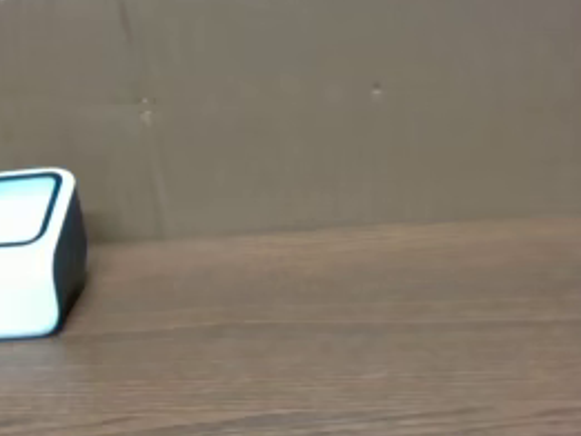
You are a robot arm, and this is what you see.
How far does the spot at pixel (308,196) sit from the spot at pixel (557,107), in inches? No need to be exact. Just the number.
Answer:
8
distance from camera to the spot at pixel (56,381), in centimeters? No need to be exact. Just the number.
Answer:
45
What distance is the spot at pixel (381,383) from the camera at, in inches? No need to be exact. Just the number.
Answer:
16
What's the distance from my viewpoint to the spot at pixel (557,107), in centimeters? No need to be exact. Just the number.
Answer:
58
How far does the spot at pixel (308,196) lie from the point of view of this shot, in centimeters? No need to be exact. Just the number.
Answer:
62
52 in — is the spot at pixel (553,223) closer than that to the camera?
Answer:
yep
